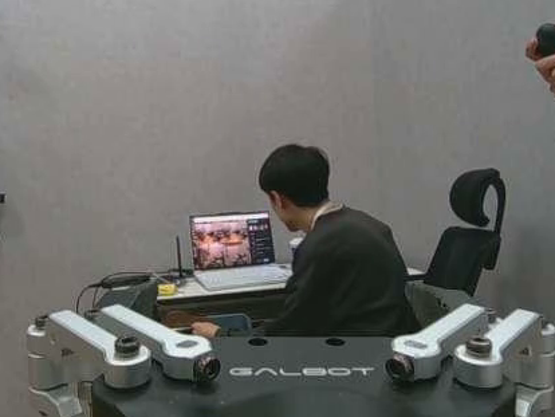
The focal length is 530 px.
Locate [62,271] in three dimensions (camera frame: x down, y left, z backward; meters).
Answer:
(0.265, 0.910, -2.212)

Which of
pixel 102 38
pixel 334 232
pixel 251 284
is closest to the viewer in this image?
pixel 334 232

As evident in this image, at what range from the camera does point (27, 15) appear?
2.121m

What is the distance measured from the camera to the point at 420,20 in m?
2.104

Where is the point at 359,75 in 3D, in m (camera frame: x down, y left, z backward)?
(-0.649, -0.402, -2.531)

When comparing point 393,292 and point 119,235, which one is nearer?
point 393,292

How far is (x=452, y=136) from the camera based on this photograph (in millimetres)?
1969

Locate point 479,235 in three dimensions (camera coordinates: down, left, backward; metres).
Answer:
(0.072, -0.561, -1.486)

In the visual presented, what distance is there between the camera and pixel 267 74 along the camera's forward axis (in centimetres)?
240.8

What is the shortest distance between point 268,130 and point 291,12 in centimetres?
57.3

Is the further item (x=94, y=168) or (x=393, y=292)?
(x=94, y=168)

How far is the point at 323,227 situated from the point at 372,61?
134.9cm

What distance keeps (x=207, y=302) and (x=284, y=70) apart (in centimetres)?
116.3

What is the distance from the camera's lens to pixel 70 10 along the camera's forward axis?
2.166 m

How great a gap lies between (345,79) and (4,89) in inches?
60.03

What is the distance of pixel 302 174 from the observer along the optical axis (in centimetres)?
153.9

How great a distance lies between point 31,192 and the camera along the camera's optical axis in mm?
2163

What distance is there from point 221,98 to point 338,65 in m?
0.596

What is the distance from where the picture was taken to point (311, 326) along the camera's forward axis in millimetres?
1413

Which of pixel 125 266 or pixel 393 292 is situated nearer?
pixel 393 292

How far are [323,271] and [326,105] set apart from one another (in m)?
1.275

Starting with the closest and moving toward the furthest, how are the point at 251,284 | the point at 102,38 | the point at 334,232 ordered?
1. the point at 334,232
2. the point at 251,284
3. the point at 102,38

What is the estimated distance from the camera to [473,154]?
185.7 centimetres
